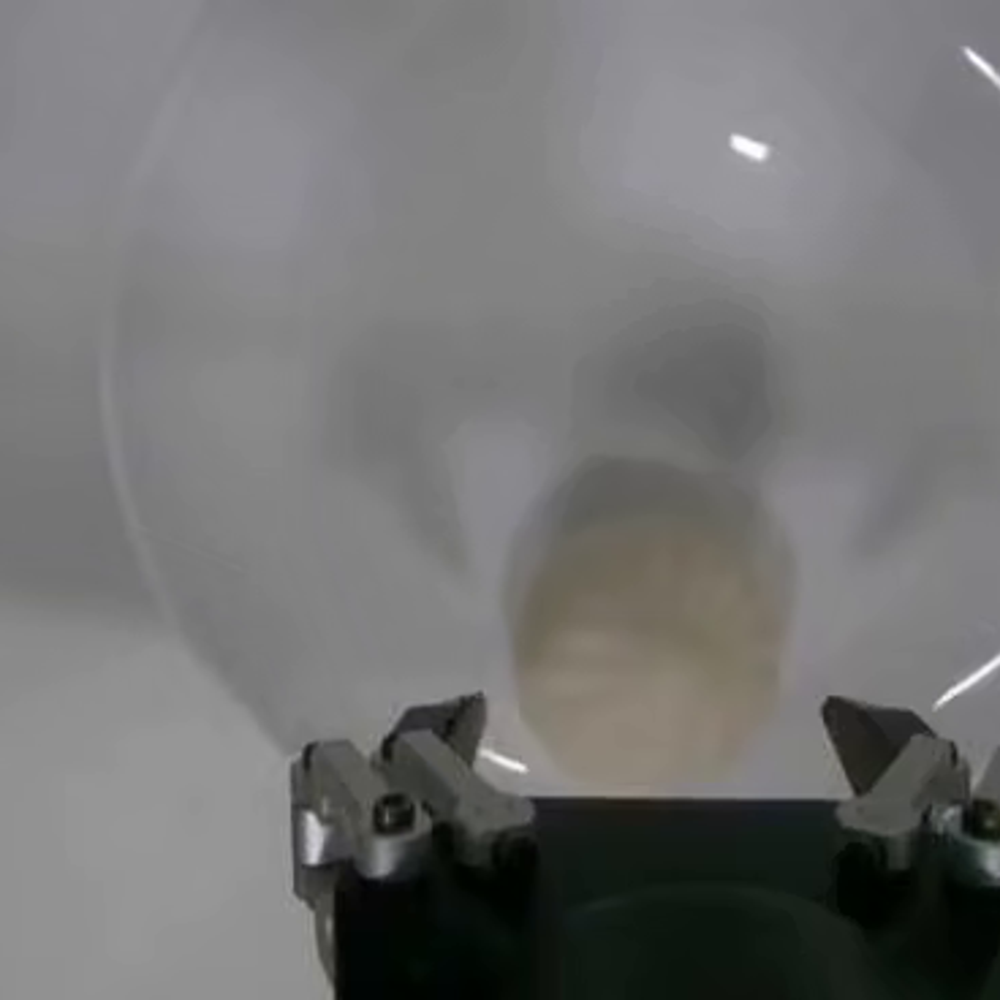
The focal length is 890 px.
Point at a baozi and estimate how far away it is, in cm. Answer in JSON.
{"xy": [648, 623], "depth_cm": 27.3}
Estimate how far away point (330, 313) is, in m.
0.269
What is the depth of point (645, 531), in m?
0.281
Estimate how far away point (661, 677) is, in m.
0.275
